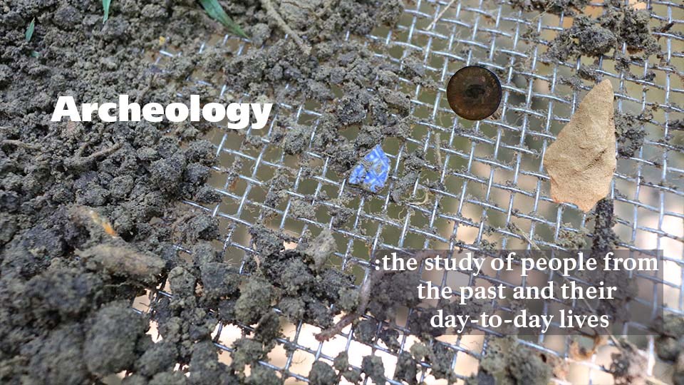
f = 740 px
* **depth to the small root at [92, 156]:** 196 mm
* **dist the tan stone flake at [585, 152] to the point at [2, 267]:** 153 mm
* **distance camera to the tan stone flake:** 198 mm
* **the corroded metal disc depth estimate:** 206 mm
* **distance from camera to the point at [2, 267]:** 181 mm
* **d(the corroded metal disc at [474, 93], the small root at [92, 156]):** 105 mm
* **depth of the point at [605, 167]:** 197 mm
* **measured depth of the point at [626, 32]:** 209 mm
